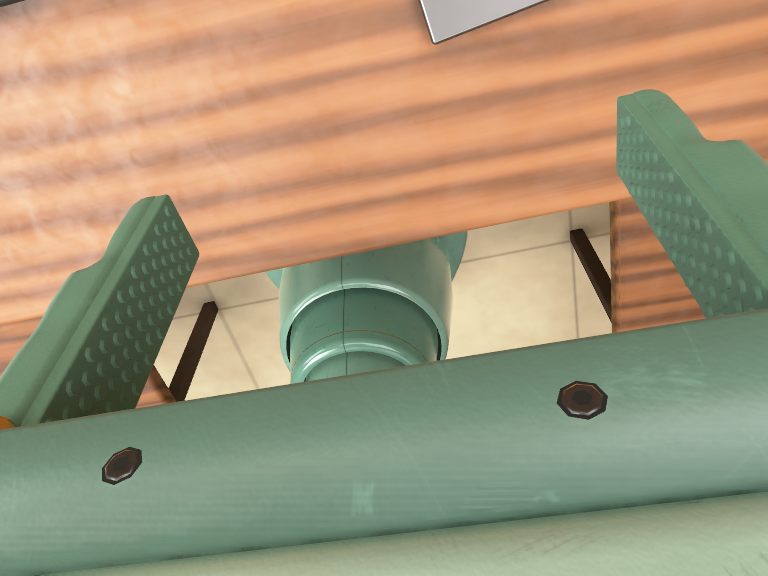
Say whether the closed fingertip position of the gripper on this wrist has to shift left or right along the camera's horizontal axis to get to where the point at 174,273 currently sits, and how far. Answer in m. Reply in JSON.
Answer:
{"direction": "left", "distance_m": 0.053}

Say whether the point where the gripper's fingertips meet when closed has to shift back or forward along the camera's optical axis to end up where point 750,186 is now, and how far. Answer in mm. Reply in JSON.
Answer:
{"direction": "back", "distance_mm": 52}

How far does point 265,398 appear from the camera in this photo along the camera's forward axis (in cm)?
6.9

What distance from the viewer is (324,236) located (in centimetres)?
67.4

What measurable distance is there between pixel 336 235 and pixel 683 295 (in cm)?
77.4

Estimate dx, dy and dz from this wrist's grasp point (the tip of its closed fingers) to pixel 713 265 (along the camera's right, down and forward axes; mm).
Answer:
(53, 23, -52)

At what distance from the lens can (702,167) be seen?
0.345ft

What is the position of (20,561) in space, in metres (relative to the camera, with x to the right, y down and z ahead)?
(-0.037, 0.028, 0.060)

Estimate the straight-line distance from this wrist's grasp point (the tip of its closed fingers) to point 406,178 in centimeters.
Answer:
49.1

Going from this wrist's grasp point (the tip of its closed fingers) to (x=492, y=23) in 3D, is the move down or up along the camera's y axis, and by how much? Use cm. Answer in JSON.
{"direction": "up", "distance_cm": 21.5}

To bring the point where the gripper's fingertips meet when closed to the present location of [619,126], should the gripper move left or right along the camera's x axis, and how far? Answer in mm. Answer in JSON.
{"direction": "right", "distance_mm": 52}

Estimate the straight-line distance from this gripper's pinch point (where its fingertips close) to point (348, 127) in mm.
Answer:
472

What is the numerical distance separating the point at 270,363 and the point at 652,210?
1.78m

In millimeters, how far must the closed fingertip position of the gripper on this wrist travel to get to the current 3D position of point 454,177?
496

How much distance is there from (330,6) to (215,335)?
137.2cm

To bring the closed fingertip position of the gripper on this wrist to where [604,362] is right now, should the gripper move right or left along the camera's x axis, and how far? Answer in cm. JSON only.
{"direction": "right", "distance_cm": 2.2}

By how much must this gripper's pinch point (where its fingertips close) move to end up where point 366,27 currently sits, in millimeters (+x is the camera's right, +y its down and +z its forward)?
(-17, -212, 396)

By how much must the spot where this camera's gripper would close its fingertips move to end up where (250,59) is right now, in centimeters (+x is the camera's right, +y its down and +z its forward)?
(-12.7, -18.9, 41.2)

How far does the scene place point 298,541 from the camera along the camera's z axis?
0.06 metres

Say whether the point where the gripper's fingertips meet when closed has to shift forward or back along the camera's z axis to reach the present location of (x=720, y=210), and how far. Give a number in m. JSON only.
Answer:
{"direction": "back", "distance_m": 0.054}
